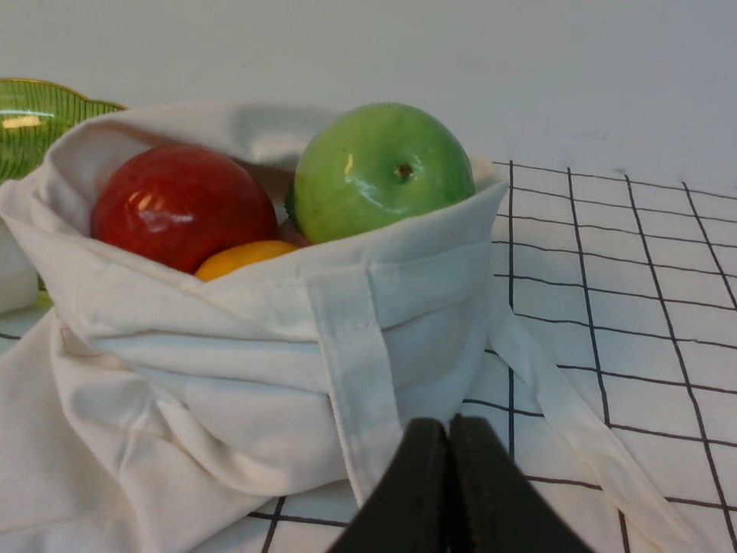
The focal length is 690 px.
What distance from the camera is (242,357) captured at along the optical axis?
0.27 m

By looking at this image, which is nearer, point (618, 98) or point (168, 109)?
point (168, 109)

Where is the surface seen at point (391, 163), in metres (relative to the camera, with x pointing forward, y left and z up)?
(0.301, -0.010, 0.049)

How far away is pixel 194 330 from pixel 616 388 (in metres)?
0.23

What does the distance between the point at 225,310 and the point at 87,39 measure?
38.4 centimetres

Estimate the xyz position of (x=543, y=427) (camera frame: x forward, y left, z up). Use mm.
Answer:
(343, -88, -75)

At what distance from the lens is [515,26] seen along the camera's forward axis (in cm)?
51.7

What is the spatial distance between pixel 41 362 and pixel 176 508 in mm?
88

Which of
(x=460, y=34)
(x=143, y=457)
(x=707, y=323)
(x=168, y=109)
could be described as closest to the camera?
(x=143, y=457)

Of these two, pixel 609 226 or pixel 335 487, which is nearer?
pixel 335 487

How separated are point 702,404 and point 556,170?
26.3 cm

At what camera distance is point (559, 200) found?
533 millimetres

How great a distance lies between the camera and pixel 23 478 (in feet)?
0.85

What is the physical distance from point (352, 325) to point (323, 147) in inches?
3.48

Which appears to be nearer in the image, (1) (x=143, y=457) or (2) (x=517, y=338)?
(1) (x=143, y=457)

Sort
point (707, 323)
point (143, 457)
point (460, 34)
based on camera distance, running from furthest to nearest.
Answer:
1. point (460, 34)
2. point (707, 323)
3. point (143, 457)

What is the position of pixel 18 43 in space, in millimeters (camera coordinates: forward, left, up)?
(565, 273, 182)

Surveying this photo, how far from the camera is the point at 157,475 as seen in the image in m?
0.27

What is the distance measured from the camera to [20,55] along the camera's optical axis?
572 millimetres

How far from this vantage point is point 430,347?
0.31 meters

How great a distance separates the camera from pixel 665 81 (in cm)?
53.0

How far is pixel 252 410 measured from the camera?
27.0 centimetres

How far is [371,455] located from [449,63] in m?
0.37
